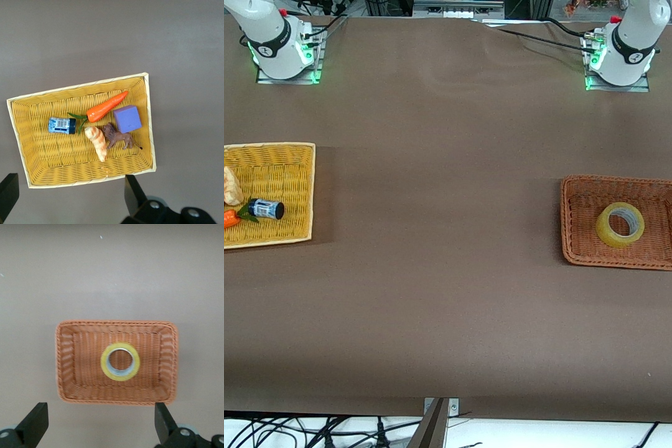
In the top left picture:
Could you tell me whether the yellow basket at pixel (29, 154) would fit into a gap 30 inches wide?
Yes
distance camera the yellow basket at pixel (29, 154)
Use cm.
55.0
